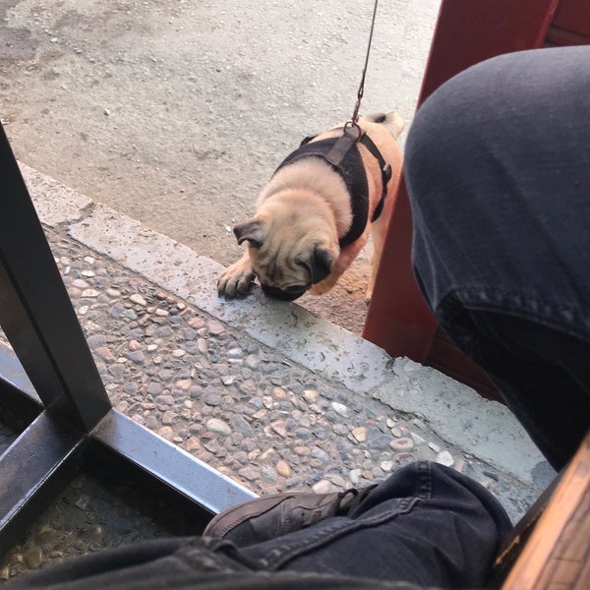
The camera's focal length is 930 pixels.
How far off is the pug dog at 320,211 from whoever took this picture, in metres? 1.542
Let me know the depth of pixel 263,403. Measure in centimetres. 119.6
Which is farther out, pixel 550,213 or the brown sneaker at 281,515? brown sneaker at 281,515
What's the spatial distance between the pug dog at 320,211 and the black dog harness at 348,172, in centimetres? 8.4
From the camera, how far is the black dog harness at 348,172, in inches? 61.2
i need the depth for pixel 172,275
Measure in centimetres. 134.0
